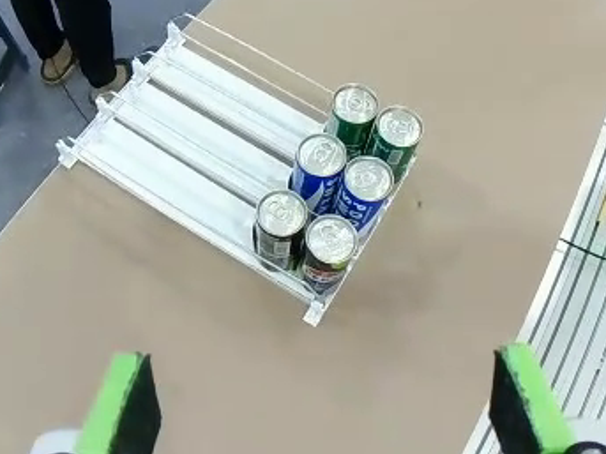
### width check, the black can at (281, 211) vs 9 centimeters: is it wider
No.

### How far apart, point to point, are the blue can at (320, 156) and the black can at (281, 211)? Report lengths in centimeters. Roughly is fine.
7 centimeters.

